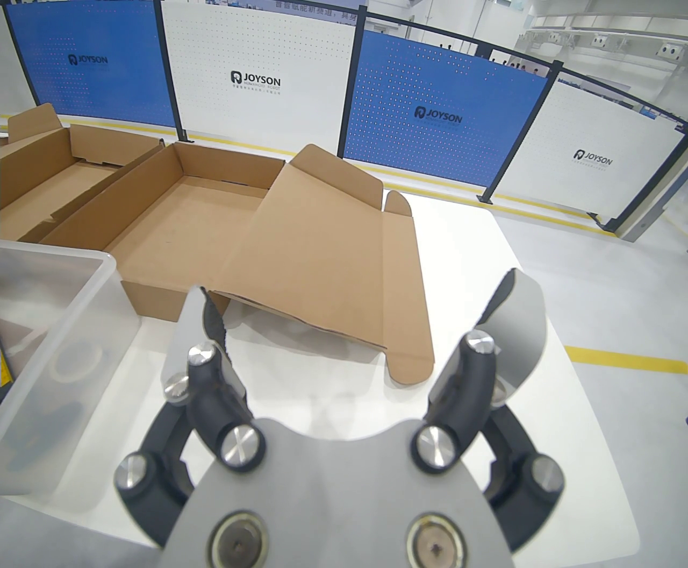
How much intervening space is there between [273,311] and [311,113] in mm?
2377

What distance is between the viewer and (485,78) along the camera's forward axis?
5.993 ft

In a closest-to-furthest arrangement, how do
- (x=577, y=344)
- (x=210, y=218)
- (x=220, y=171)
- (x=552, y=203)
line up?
1. (x=210, y=218)
2. (x=220, y=171)
3. (x=577, y=344)
4. (x=552, y=203)

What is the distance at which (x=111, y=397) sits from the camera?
23.3 cm

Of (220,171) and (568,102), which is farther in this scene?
(568,102)

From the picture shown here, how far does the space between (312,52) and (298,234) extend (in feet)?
7.178

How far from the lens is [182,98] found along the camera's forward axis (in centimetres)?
213.7

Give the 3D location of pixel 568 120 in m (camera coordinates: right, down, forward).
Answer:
(1.789, -1.216, 1.914)

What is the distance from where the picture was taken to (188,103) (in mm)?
2163

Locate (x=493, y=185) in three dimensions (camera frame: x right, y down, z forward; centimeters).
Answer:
(141.4, -82.8, 238.4)

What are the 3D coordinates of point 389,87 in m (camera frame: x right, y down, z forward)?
(0.365, -1.447, 1.956)

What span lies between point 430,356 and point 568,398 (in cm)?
18.6

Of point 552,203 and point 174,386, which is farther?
point 552,203

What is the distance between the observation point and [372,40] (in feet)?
5.782

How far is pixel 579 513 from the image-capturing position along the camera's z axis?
0.224 meters

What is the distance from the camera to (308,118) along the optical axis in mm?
2194

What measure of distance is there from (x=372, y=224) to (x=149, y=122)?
116.24 inches

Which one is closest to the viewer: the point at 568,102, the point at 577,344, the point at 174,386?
the point at 174,386

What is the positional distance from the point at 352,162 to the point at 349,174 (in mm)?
2116

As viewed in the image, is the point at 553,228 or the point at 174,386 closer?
the point at 174,386

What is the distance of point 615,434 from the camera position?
1045 millimetres

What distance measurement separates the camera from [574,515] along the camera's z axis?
223 millimetres

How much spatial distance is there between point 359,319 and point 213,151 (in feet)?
1.353
